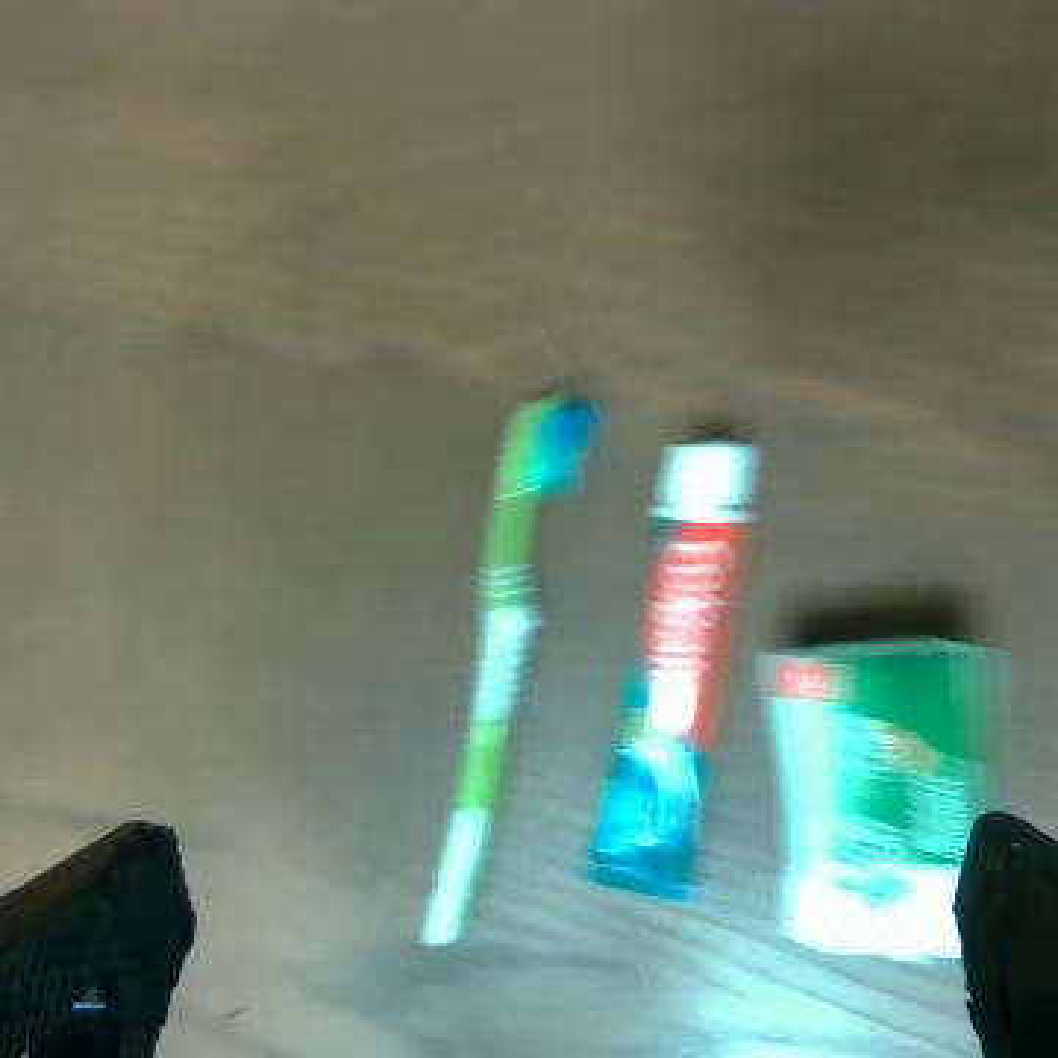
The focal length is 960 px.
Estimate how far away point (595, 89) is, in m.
0.313
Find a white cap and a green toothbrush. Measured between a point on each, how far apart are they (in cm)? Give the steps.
White cap: at (706, 474), depth ≈ 28.8 cm
Green toothbrush: at (551, 424), depth ≈ 31.6 cm
Difference across the image ≈ 5.0 cm
Depth difference = 31.6 − 28.8 = 2.8 cm
Total distance = √(difference across the image² + depth difference²) = √(5.0² + 2.8²) = 5.7 cm
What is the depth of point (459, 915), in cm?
32.7
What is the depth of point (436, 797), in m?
0.329
